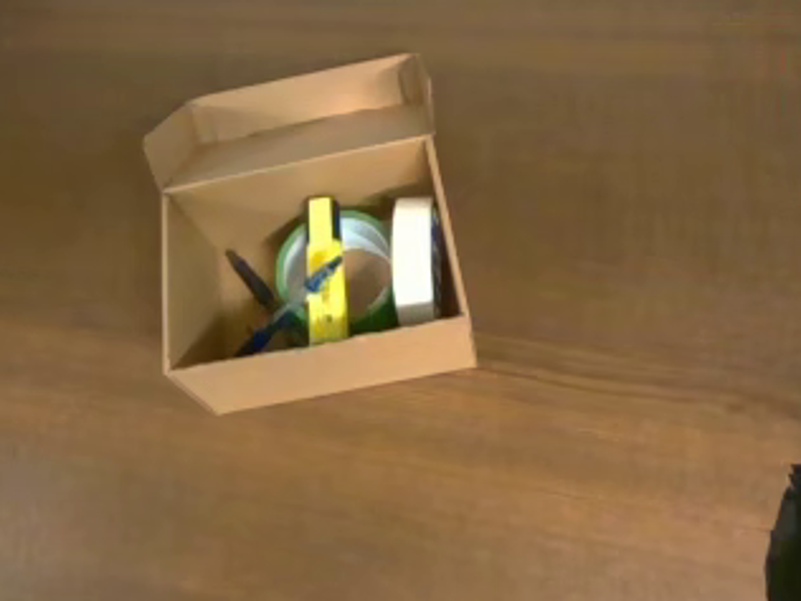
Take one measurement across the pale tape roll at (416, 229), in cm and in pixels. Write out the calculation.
Actual span ≈ 8.2 cm
Edge pixels: (416, 199), (416, 323)
Span in the image = 323 - 199 = 124 px
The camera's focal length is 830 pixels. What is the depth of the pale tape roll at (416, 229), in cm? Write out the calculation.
Distance from the camera = focal length * actual span / span in the image = 830 * 8.2 / 124 = 54.9 cm
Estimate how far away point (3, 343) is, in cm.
65.7
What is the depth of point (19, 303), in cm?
67.2
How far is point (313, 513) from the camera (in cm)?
55.4
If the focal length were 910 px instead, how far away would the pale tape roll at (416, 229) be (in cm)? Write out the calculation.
Distance from the camera = focal length * actual span / span in the image = 910 * 8.2 / 124 = 60.2 cm
